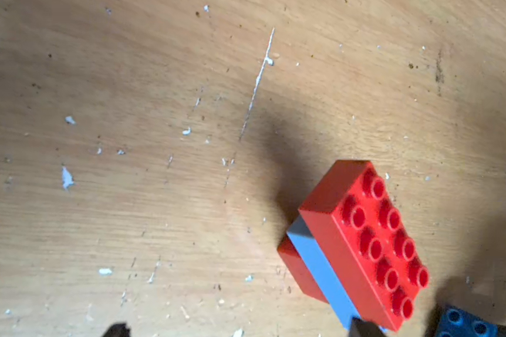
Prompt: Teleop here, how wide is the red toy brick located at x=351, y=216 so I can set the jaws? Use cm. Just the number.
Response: 3.4

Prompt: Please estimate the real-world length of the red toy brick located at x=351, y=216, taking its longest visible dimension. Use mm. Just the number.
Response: 68

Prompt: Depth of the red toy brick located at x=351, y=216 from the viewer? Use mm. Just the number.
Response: 154

